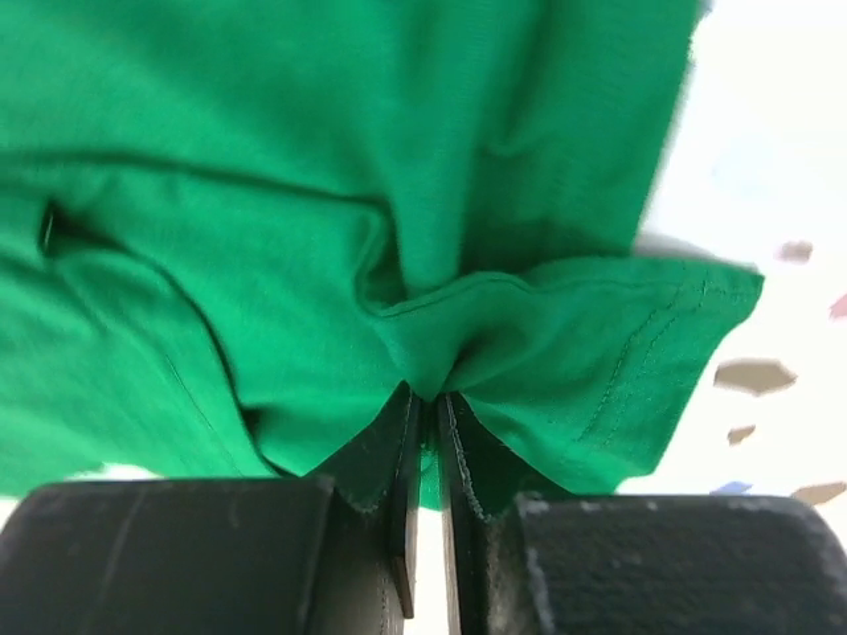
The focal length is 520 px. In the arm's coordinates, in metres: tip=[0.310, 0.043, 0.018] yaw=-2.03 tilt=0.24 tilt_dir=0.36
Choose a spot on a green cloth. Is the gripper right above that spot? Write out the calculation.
Green cloth: pixel (281, 208)
Going straight down, the gripper lands at: (429, 388)
Offset right in the picture ≈ -0.036 m
Offset up in the picture ≈ 0.052 m
Picture right, in the arm's axes = (cos(yaw), sin(yaw)) = (cos(-2.03), sin(-2.03)) = (-0.443, -0.896)
Picture up, in the arm's axes = (-sin(yaw), cos(yaw)) = (0.896, -0.443)
Move = offset right × picture right + offset up × picture up = -0.036 × (-0.443, -0.896) + 0.052 × (0.896, -0.443) = (0.063, 0.009) m
Goal = tip + move = (0.310, 0.043) + (0.063, 0.009) = (0.373, 0.052) m
Length of the move = √(0.063² + 0.009²) = 0.064 m
Lined up (within 0.02 m)? 0.064 ≥ 0.02, so no
